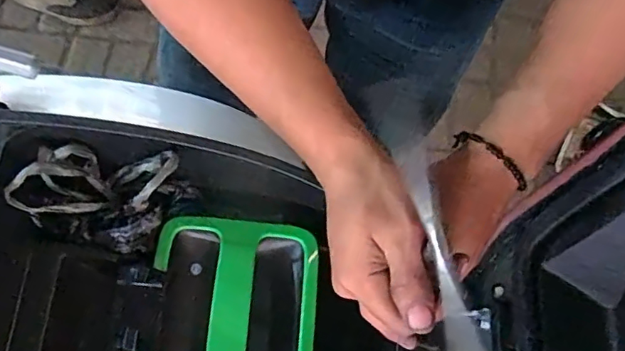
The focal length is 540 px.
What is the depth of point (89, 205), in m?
0.419
